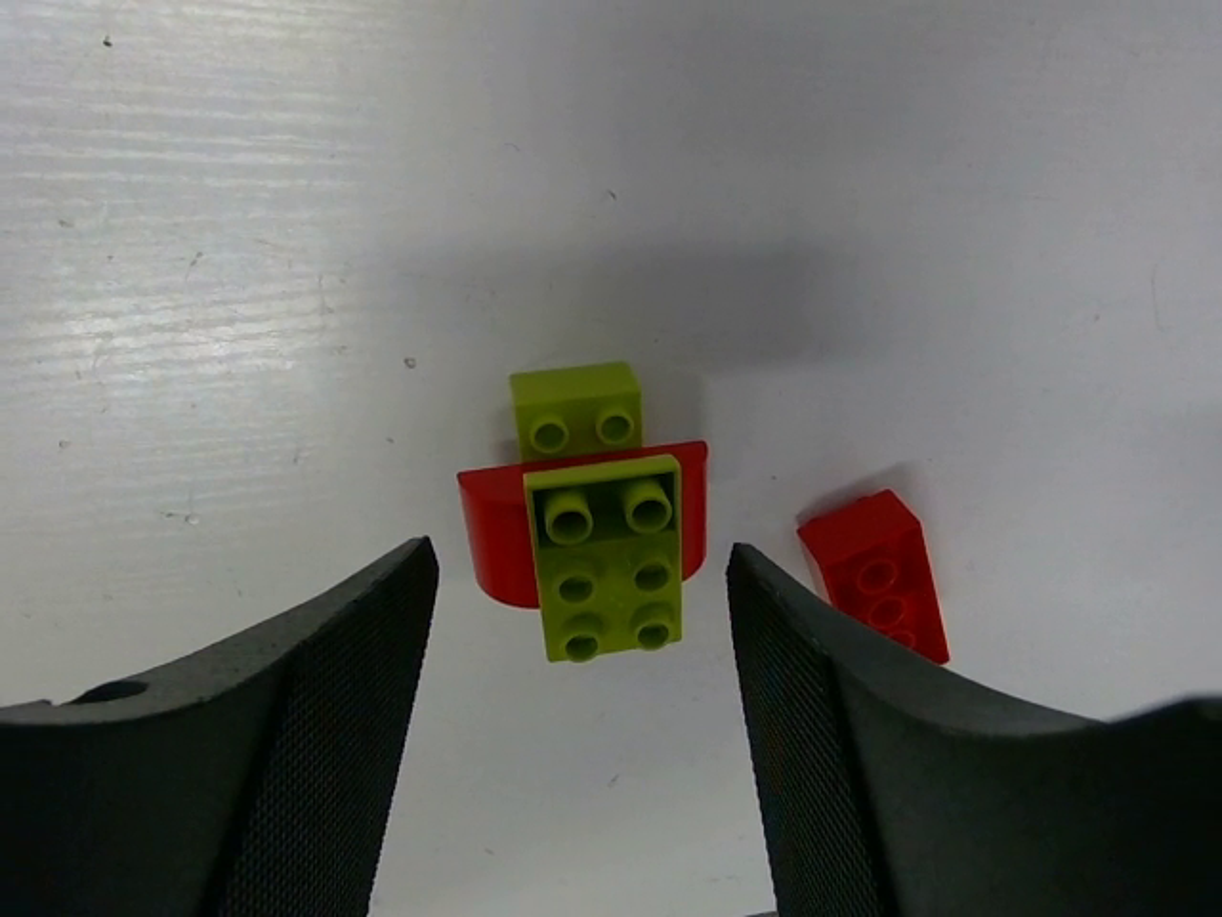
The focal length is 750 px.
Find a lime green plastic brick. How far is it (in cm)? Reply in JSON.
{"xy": [583, 409], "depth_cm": 18.1}
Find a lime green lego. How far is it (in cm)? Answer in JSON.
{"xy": [604, 520], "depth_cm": 15.3}
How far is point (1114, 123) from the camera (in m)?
0.188
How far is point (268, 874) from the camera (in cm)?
8.0
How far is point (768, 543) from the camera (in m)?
0.236
